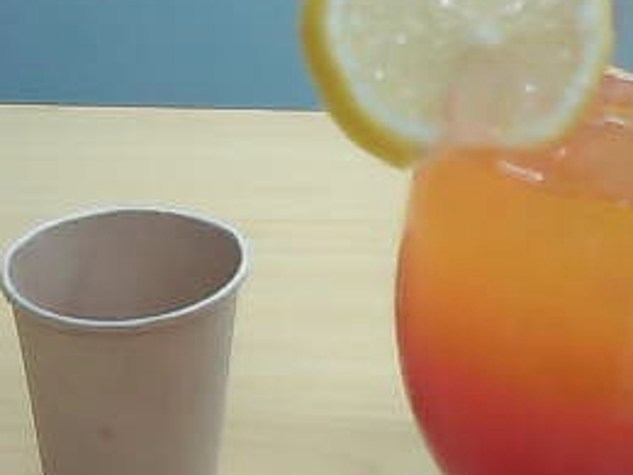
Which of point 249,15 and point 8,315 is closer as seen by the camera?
point 8,315

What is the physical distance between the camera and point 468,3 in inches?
7.09

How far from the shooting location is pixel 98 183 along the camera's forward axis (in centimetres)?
61.7

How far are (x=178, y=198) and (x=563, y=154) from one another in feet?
1.441

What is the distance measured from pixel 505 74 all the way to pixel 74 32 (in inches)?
22.41

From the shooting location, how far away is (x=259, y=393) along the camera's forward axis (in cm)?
44.3

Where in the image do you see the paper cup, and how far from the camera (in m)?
(125,378), 0.316 m

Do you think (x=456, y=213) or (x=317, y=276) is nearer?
(x=456, y=213)

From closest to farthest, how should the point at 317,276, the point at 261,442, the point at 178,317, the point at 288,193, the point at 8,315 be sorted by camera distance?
the point at 178,317 < the point at 261,442 < the point at 8,315 < the point at 317,276 < the point at 288,193

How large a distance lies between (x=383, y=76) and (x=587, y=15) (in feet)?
0.120

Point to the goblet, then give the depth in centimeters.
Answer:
[622,332], 17.2 centimeters

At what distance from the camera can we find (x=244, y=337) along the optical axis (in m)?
0.479

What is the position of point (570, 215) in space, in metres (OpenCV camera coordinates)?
(0.040, -0.003, 0.172)

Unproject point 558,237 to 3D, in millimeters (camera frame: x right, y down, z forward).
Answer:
(38, 0, 173)

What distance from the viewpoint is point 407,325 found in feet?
0.663

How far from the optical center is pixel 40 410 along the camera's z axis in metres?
0.335

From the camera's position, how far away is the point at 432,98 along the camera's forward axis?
18.1 centimetres

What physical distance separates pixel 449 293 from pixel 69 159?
0.493 meters

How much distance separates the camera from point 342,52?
7.07 inches

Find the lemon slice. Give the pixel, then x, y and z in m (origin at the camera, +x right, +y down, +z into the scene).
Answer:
(456, 15), at (0.023, -0.037, 0.180)
